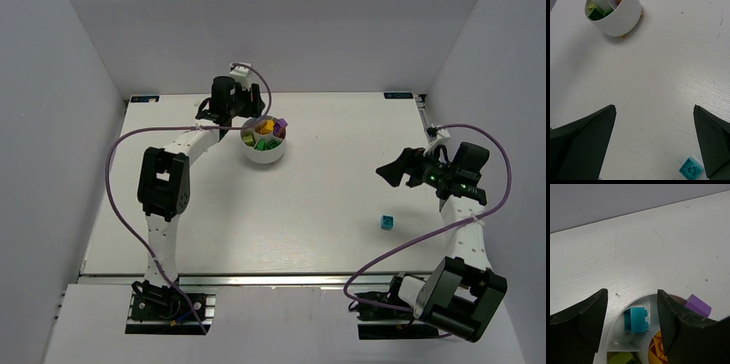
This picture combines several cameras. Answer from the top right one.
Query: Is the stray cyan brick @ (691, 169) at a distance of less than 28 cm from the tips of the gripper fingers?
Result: Yes.
